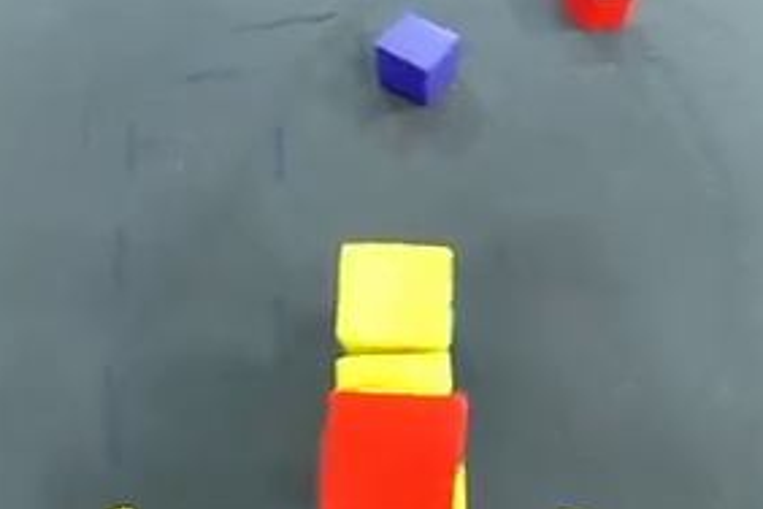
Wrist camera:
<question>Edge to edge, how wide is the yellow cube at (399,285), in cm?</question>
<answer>3.2 cm</answer>
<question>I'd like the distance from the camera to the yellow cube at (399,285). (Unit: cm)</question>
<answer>16.3 cm</answer>
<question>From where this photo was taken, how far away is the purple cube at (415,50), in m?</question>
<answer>0.249 m</answer>
